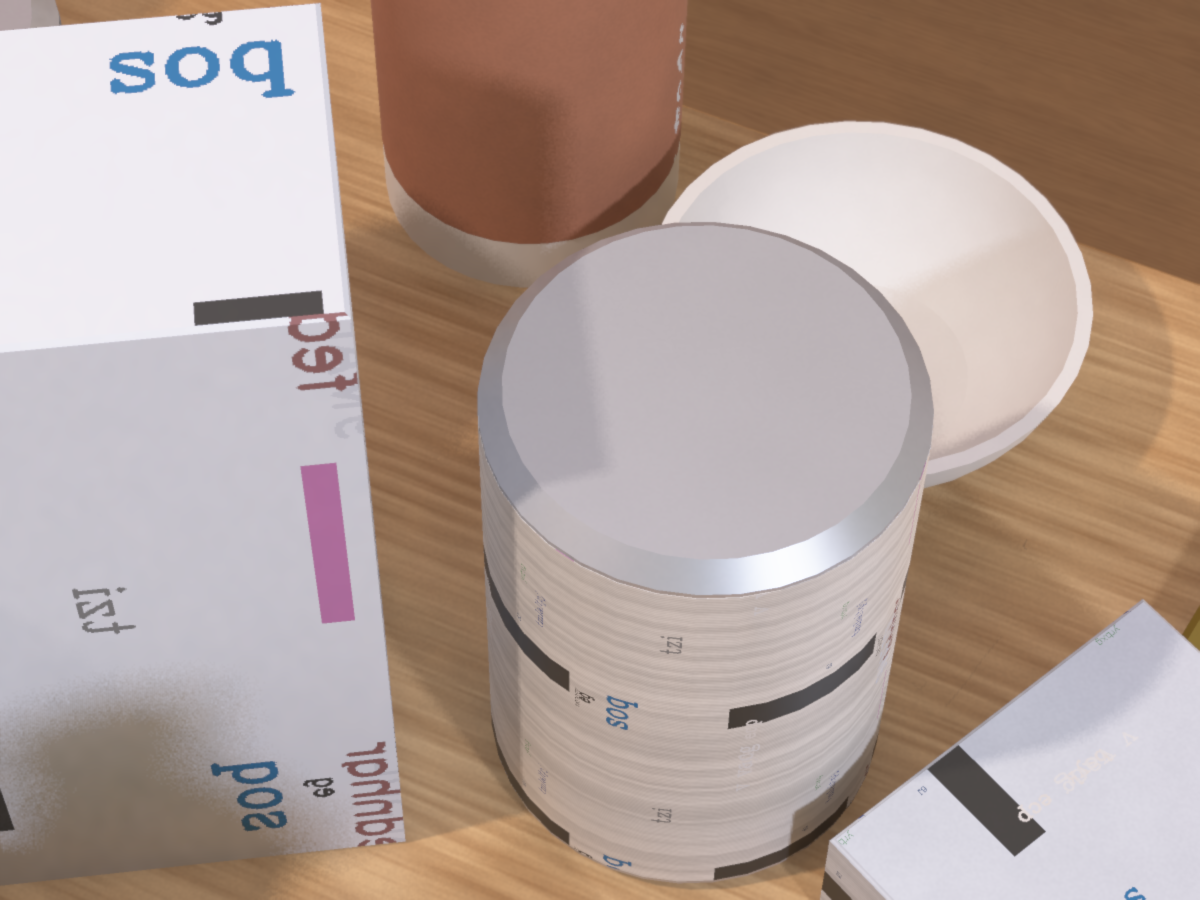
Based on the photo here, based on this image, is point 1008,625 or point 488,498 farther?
point 1008,625

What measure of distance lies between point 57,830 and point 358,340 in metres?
0.134

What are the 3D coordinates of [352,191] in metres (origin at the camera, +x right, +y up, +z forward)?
(-0.054, 0.056, 0.630)

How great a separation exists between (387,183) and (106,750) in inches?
6.79

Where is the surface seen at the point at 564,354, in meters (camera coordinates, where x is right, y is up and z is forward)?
(-0.006, 0.015, 0.470)

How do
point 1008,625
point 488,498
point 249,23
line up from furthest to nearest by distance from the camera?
point 1008,625, point 488,498, point 249,23

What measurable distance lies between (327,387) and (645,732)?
0.101 m

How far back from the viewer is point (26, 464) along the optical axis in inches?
16.77

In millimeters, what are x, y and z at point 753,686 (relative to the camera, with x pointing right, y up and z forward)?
(25, -39, 475)

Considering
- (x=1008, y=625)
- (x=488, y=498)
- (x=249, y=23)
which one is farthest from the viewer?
(x=1008, y=625)

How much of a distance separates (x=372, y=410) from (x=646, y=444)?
0.485ft

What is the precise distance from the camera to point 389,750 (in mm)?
512

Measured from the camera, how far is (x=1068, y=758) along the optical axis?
1.707 feet

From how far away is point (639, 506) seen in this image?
45.4cm

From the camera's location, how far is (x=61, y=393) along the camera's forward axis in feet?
1.354

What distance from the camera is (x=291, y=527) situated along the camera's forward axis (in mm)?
449

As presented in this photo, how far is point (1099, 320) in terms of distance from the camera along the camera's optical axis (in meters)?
0.612

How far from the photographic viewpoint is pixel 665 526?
45.2cm

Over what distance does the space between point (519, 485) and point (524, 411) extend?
1.3 centimetres

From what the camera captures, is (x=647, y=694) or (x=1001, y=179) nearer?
(x=647, y=694)

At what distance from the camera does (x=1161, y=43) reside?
1904 millimetres

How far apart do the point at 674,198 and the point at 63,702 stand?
0.204 m
